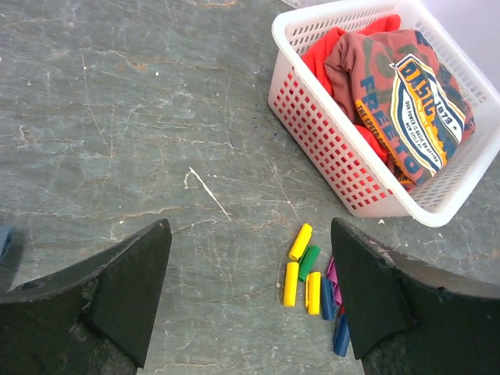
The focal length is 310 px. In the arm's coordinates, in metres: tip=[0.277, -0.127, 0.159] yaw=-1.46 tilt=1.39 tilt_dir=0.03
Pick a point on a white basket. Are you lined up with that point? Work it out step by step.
White basket: pixel (351, 167)
Going straight down, the gripper lands at: (182, 280)
Offset right in the picture ~ 0.149 m
Offset up in the picture ~ 0.113 m
Picture right, in the arm's axes = (cos(yaw), sin(yaw)) = (cos(-1.46), sin(-1.46)) = (0.111, -0.994)
Picture up, in the arm's axes = (-sin(yaw), cos(yaw)) = (0.994, 0.111)
Move = offset right * picture right + offset up * picture up = 0.149 * (0.111, -0.994) + 0.113 * (0.994, 0.111) = (0.129, -0.136) m
New position = tip + move = (0.277, -0.127) + (0.129, -0.136) = (0.406, -0.263) m
Distance to move = sqrt(0.129**2 + (-0.136)**2) = 0.187 m
Lined up (within 0.02 m)? 0.187 >= 0.02, so no
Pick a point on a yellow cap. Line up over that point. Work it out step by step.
Yellow cap: pixel (302, 238)
Going straight down, the gripper lands at: (182, 280)
Offset right in the picture ~ 0.120 m
Offset up in the picture ~ 0.051 m
Picture right, in the arm's axes = (cos(yaw), sin(yaw)) = (cos(-1.46), sin(-1.46)) = (0.111, -0.994)
Picture up, in the arm's axes = (-sin(yaw), cos(yaw)) = (0.994, 0.111)
Move = offset right * picture right + offset up * picture up = 0.120 * (0.111, -0.994) + 0.051 * (0.994, 0.111) = (0.064, -0.114) m
New position = tip + move = (0.277, -0.127) + (0.064, -0.114) = (0.341, -0.241) m
Distance to move = sqrt(0.064**2 + (-0.114)**2) = 0.131 m
Lined up before moving (within 0.02 m)? 0.131 >= 0.02, so no
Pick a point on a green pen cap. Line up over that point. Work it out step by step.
Green pen cap: pixel (308, 259)
Going straight down, the gripper lands at: (182, 280)
Offset right in the picture ~ 0.125 m
Offset up in the picture ~ 0.028 m
Picture right, in the arm's axes = (cos(yaw), sin(yaw)) = (cos(-1.46), sin(-1.46)) = (0.111, -0.994)
Picture up, in the arm's axes = (-sin(yaw), cos(yaw)) = (0.994, 0.111)
Move = offset right * picture right + offset up * picture up = 0.125 * (0.111, -0.994) + 0.028 * (0.994, 0.111) = (0.042, -0.121) m
New position = tip + move = (0.277, -0.127) + (0.042, -0.121) = (0.319, -0.248) m
Distance to move = sqrt(0.042**2 + (-0.121)**2) = 0.128 m
Lined up before moving (within 0.02 m)? 0.128 >= 0.02, so no
